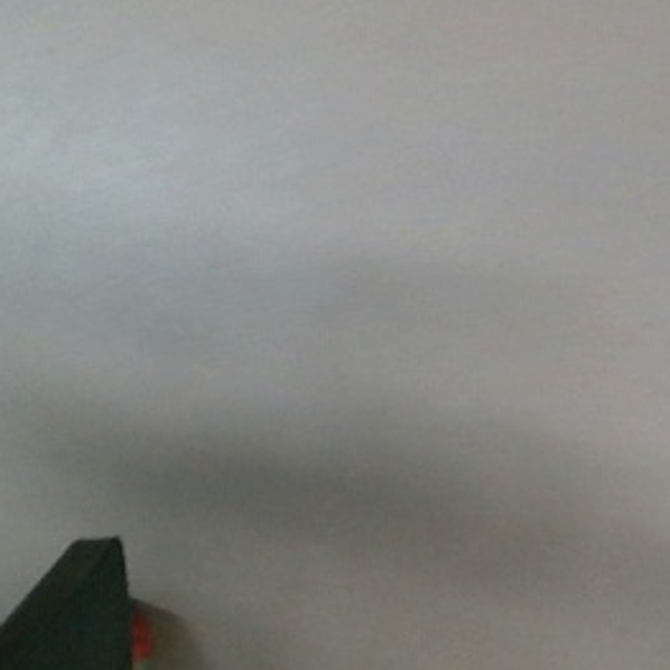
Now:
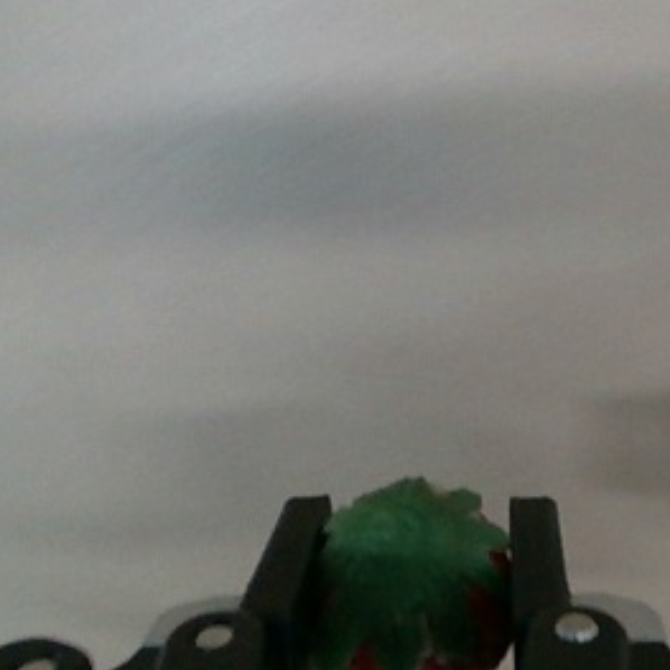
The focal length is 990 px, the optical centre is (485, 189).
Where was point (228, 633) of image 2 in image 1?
on the gripper
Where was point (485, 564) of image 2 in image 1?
moved
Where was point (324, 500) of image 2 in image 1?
on the gripper
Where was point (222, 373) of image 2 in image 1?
out of view
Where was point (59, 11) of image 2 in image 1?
[331, 357]
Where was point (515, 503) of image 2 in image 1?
on the gripper
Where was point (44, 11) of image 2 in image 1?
[318, 352]
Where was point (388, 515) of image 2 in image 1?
moved
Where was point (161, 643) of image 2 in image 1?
on the gripper
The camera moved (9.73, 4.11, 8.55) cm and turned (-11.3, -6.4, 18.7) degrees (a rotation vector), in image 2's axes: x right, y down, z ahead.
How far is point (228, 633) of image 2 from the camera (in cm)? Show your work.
Same point in image 1: it moves with the camera, so can't triangulate
Depth ≈ 11.7 cm
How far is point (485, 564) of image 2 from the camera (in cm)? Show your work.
Same point in image 1: it moved, so can't triangulate
Depth ≈ 13.7 cm
